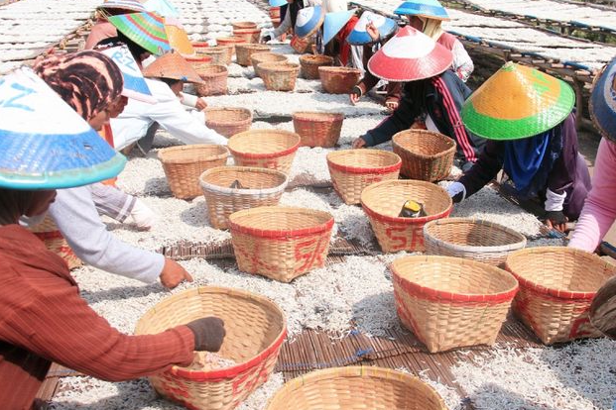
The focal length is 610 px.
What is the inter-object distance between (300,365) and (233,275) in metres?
0.67

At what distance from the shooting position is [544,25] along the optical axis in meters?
8.32

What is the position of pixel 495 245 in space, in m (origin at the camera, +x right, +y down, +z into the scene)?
(0.84, 0.18, 2.76)

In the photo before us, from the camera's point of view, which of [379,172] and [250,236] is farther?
[379,172]

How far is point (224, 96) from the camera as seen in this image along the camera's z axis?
5.73 meters

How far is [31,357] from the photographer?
4.43ft

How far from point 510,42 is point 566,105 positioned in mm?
4186

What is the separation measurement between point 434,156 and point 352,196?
0.53 meters

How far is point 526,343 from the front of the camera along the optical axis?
2143 mm

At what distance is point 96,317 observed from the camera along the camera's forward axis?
4.52 ft

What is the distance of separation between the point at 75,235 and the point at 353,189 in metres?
1.60

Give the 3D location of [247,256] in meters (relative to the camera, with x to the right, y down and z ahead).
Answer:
(-0.25, 0.22, 2.56)

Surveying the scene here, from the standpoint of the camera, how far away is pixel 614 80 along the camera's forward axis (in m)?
1.87

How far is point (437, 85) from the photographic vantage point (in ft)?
12.6

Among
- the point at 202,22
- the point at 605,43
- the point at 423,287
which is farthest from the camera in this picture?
the point at 202,22

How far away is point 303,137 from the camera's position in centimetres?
436

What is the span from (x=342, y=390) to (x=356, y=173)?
66.3 inches

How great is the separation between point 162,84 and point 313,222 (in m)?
1.69

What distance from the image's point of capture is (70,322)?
128 cm

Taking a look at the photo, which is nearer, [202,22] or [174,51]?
[174,51]

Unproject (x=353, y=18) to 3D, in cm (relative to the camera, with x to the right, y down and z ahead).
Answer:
(47, -193, 636)

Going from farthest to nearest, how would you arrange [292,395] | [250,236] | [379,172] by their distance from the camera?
[379,172] > [250,236] > [292,395]

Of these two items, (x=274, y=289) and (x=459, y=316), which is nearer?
(x=459, y=316)
